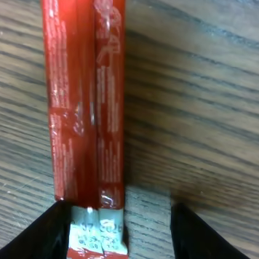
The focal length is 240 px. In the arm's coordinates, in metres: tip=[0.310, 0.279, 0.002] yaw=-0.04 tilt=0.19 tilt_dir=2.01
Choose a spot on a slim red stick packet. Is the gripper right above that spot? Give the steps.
Slim red stick packet: at (86, 100)
Where the gripper would land: (122, 208)
Offset right in the image ≈ -0.014 m
Offset up in the image ≈ 0.045 m
Image right, in the arm's axes = (cos(yaw), sin(yaw)) = (cos(-0.04), sin(-0.04)) = (0.999, -0.040)
Image up, in the arm's axes = (-sin(yaw), cos(yaw)) = (0.040, 0.999)
Move = offset right × image right + offset up × image up = -0.014 × (0.999, -0.040) + 0.045 × (0.040, 0.999) = (-0.012, 0.046) m
Target = tip + move = (0.310, 0.279) + (-0.012, 0.046) = (0.298, 0.325) m
Distance to move = √((-0.012)² + 0.046²) = 0.048 m
Lined up (within 0.02 m)? 0.048 ≥ 0.02, so no
